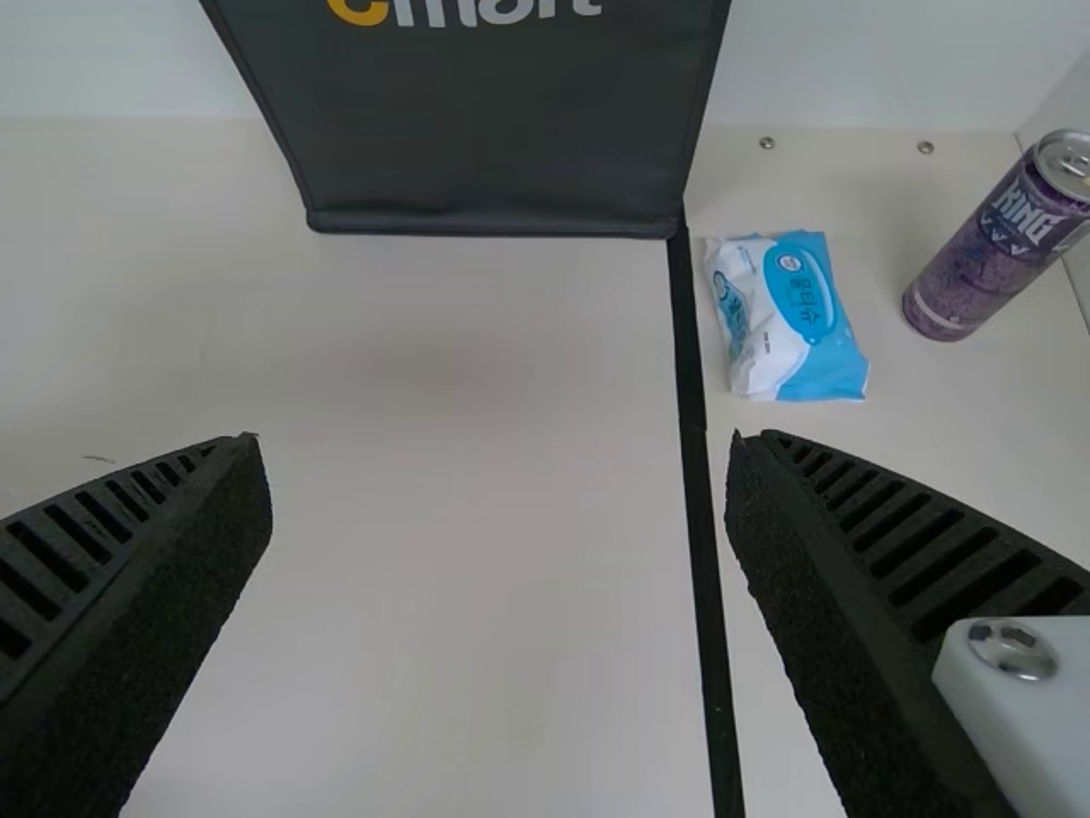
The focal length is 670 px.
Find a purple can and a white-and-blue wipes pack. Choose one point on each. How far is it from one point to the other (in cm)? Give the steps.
Purple can: pixel (1005, 237), depth ≈ 40.5 cm
White-and-blue wipes pack: pixel (792, 316), depth ≈ 44.5 cm
Gap across the image ≈ 12.5 cm
Depth gap = 44.5 - 40.5 = 4.0 cm
Distance = √(gap across the image² + depth gap²) = √(12.5² + 4.0²) = 13.1 cm
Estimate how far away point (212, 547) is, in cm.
9.4
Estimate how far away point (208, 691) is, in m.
0.39
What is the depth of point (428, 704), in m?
0.39
